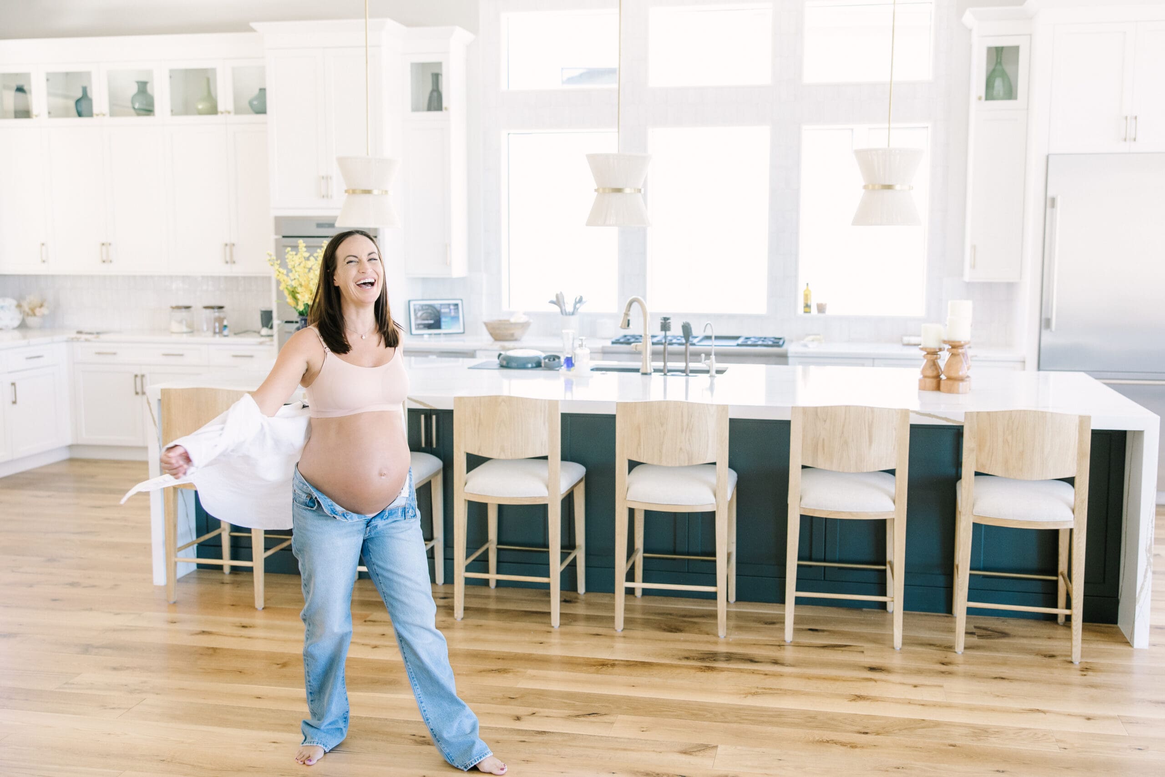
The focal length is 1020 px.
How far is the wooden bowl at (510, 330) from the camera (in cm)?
664.5
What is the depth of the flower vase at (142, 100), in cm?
697.3
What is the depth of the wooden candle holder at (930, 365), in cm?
432.0
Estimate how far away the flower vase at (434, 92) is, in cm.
670.7
